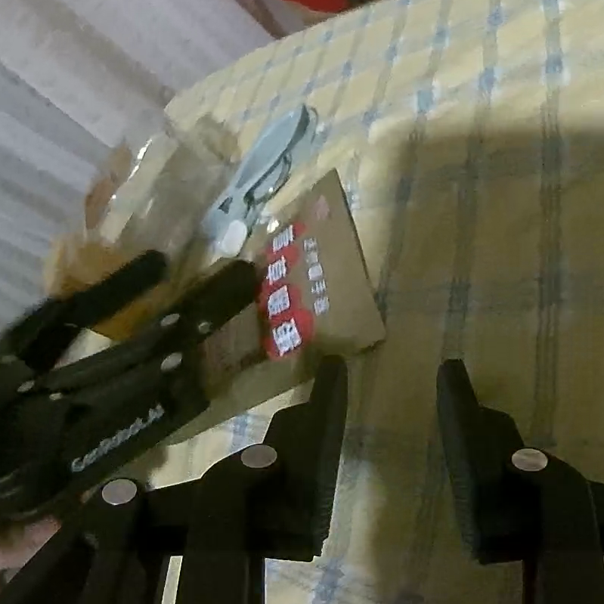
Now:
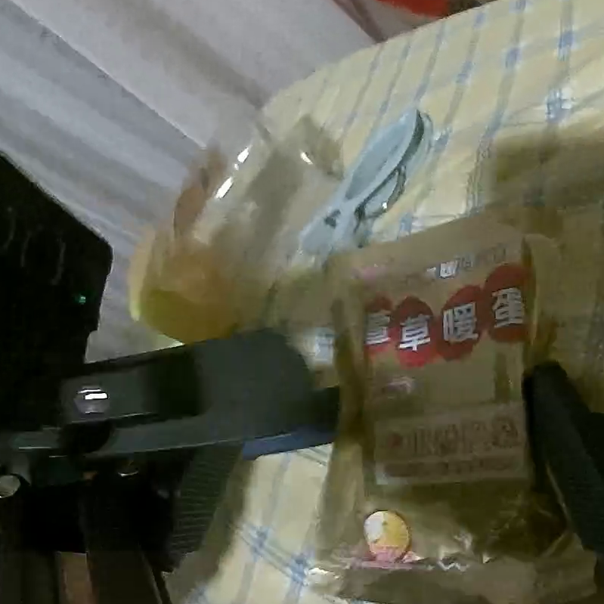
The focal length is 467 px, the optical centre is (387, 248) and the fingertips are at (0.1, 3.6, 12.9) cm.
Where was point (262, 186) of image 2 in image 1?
[165, 180]
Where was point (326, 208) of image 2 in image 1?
[221, 196]
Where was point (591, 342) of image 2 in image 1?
[451, 303]
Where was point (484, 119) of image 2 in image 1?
[362, 111]
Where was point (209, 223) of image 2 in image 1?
[116, 218]
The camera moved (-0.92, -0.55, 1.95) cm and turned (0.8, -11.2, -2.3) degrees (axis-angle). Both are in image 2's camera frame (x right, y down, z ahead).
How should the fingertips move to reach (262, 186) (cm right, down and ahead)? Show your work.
Same point in image 1: (165, 180)
Lens distortion: too large to triangulate
Estimated depth ≈ 21.1 cm
Right of the camera ≈ -5.8 cm
Down from the camera ≈ -2.9 cm
From the fingertips = (right, down, depth) - fingertips = (-5.8, -2.9, 21.1) - (0.1, 3.6, 12.9) = (-5.9, -6.5, 8.2) cm
Is that point where the fingertips would close? no
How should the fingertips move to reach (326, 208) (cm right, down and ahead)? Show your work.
Same point in image 1: (221, 196)
Lens distortion: small
Without the rotation = (221, 196) rotated by (-0.8, 11.2, 2.3) degrees = (320, 200)
Shift in y = 200 - 208 = -8 px, too small to triangulate
Estimated depth ≈ 22.2 cm
Right of the camera = (x - centre x) * depth / focal length = (326 - 387) * 22.2 / 467 = -2.9 cm
Down from the camera = (y - centre y) * depth / focal length = (208 - 248) * 22.2 / 467 = -1.9 cm
From the fingertips = (right, down, depth) - fingertips = (-2.9, -1.9, 22.2) - (0.1, 3.6, 12.9) = (-3.0, -5.5, 9.3) cm
Is that point where the fingertips would close? no
